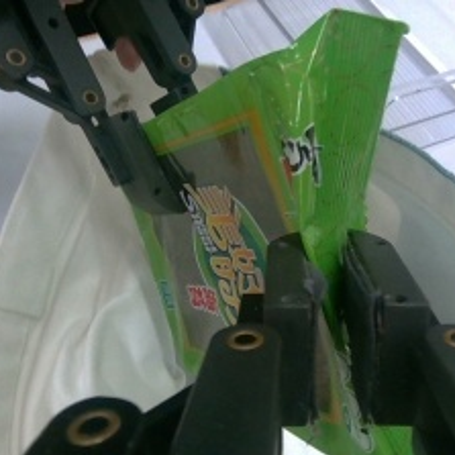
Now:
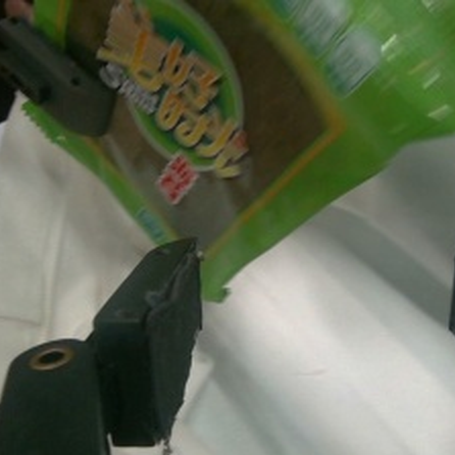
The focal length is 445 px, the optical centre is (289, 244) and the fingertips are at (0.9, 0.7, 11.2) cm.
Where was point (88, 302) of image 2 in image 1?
[85, 301]
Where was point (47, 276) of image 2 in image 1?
[56, 273]
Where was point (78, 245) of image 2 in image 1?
[91, 243]
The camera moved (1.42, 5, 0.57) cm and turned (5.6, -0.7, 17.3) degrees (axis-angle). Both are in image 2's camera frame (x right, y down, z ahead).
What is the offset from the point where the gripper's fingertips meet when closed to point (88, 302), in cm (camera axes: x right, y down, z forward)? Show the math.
In image 1: (85, 301)
Lens distortion: small
With the camera's turn undone = (85, 301) rotated by (-5.6, 0.7, -17.3) degrees = (120, 404)
Shift in y = 404 - 302 = 102 px
Pixels from centre = 404 - 244 = 160 px
Depth = (focal length * move down - pixels from centre * move ahead) / shift = (445 * 5 - 160 * 0.57) / 102 = (2225 - 91.2) / 102 = 2133.8 / 102 = 20.9 cm
Right of the camera = (x - centre x) * depth / focal length = (88 - 289) * 20.9 / 445 = -9.4 cm
Down from the camera = (y - centre y) * depth / focal length = (302 - 244) * 20.9 / 445 = 2.7 cm
Offset = (right, down, depth) - fingertips = (-9.4, 2.7, 20.9) - (0.9, 0.7, 11.2) = (-10.3, 2.0, 9.7) cm
Between the fingers? no
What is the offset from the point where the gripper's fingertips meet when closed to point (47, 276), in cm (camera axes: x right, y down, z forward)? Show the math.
In image 1: (56, 273)
Lens distortion: small
With the camera's turn undone = (56, 273) rotated by (-5.6, 0.7, -17.3) degrees = (84, 385)
Shift in y = 385 - 276 = 109 px
Pixels from centre = 385 - 244 = 141 px
Depth = (focal length * move down - pixels from centre * move ahead) / shift = (445 * 5 - 141 * 0.57) / 109 = (2225 - 80.37) / 109 = 2144.63 / 109 = 19.7 cm
Right of the camera = (x - centre x) * depth / focal length = (47 - 289) * 19.7 / 445 = -10.7 cm
Down from the camera = (y - centre y) * depth / focal length = (276 - 244) * 19.7 / 445 = 1.4 cm
Offset = (right, down, depth) - fingertips = (-10.7, 1.4, 19.7) - (0.9, 0.7, 11.2) = (-11.6, 0.7, 8.5) cm
Between the fingers? no
